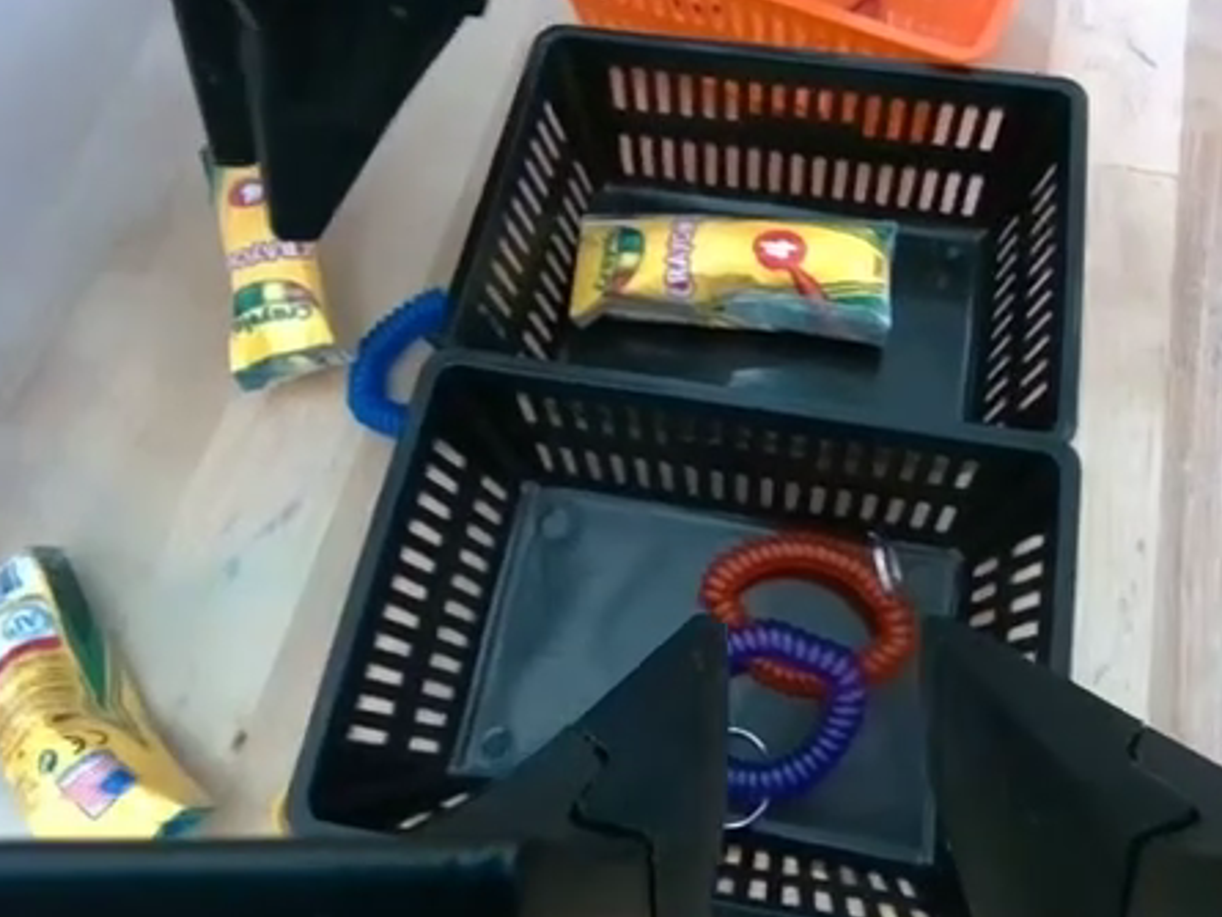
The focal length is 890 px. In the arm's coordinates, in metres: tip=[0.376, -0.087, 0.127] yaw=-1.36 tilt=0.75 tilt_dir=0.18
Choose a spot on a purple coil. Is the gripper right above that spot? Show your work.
Purple coil: pixel (786, 723)
Going straight down, the gripper lands at: (766, 757)
Offset right in the image ≈ 0.006 m
Offset up in the image ≈ 0.009 m
Image right, in the arm's axes = (cos(yaw), sin(yaw)) = (cos(-1.36), sin(-1.36)) = (0.209, -0.978)
Image up, in the arm's axes = (-sin(yaw), cos(yaw)) = (0.978, 0.209)
Move = offset right * image right + offset up * image up = 0.006 * (0.209, -0.978) + 0.009 * (0.978, 0.209) = (0.010, -0.004) m
Goal = tip + move = (0.376, -0.087) + (0.010, -0.004) = (0.386, -0.091) m
Length of the move = sqrt(0.010^2 + (-0.004)^2) = 0.011 m
Lined up (within 0.02 m)? 0.011 < 0.02, so yes
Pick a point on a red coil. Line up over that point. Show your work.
Red coil: pixel (803, 608)
Going straight down, the gripper lands at: (766, 757)
Offset right in the image ≈ 0.012 m
Offset up in the image ≈ 0.039 m
Image right, in the arm's axes = (cos(yaw), sin(yaw)) = (cos(-1.36), sin(-1.36)) = (0.209, -0.978)
Image up, in the arm's axes = (-sin(yaw), cos(yaw)) = (0.978, 0.209)
Move = offset right * image right + offset up * image up = 0.012 * (0.209, -0.978) + 0.039 * (0.978, 0.209) = (0.041, -0.004) m
Goal = tip + move = (0.376, -0.087) + (0.041, -0.004) = (0.417, -0.091) m
Length of the move = sqrt(0.041^2 + (-0.004)^2) = 0.041 m
Lined up before the move (within 0.02 m)? 0.041 >= 0.02, so no
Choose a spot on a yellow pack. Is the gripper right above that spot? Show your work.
Yellow pack: pixel (734, 275)
Going straight down, the gripper lands at: (766, 757)
Offset right in the image ≈ -0.008 m
Offset up in the image ≈ 0.132 m
Image right, in the arm's axes = (cos(yaw), sin(yaw)) = (cos(-1.36), sin(-1.36)) = (0.209, -0.978)
Image up, in the arm's axes = (-sin(yaw), cos(yaw)) = (0.978, 0.209)
Move = offset right * image right + offset up * image up = -0.008 * (0.209, -0.978) + 0.132 * (0.978, 0.209) = (0.127, 0.035) m
Goal = tip + move = (0.376, -0.087) + (0.127, 0.035) = (0.503, -0.052) m
Length of the move = sqrt(0.127^2 + 0.035^2) = 0.132 m
Lined up (within 0.02 m)? 0.132 >= 0.02, so no
